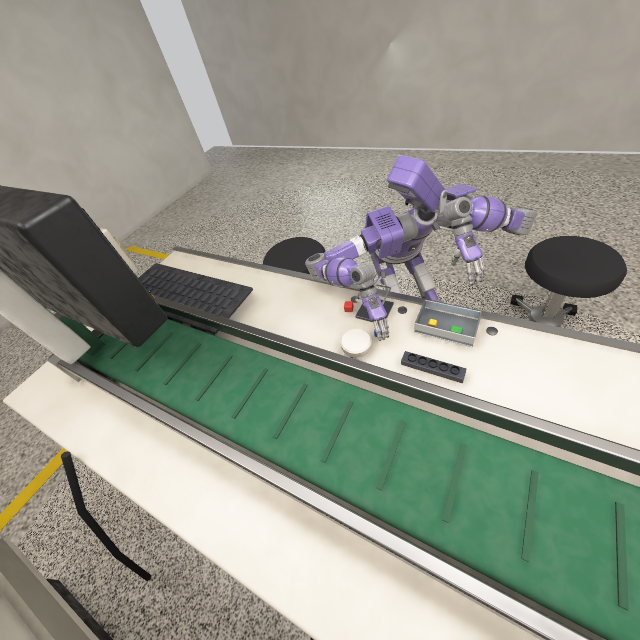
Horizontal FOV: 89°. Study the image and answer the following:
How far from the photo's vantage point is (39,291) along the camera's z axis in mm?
1138

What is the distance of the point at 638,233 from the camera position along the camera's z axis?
100.76 inches

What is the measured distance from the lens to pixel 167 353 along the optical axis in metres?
1.365

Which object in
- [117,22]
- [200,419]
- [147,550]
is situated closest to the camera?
[200,419]

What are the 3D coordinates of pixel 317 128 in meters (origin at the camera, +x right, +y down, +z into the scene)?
(-0.036, -2.778, 4.692)

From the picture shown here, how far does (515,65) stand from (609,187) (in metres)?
1.535

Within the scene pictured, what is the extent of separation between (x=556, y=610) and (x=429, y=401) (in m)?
0.508

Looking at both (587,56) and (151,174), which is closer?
(587,56)

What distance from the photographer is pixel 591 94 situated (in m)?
3.159

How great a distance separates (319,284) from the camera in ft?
5.233

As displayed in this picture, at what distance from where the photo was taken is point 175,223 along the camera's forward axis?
4.070m

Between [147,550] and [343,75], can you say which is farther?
[343,75]

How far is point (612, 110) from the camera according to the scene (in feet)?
10.407

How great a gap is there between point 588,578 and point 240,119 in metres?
6.135

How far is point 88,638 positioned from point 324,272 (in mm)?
1394

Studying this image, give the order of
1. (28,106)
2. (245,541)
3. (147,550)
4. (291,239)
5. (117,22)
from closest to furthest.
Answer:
1. (245,541)
2. (147,550)
3. (291,239)
4. (28,106)
5. (117,22)

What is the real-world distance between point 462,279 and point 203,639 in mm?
2646

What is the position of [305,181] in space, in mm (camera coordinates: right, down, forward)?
(-188, -1798, 4199)

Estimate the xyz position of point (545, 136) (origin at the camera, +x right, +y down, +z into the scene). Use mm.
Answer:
(2479, -2018, 3557)

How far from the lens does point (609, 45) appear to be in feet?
9.465

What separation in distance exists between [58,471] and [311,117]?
487.8cm

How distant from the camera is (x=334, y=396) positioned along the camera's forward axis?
3.591 ft
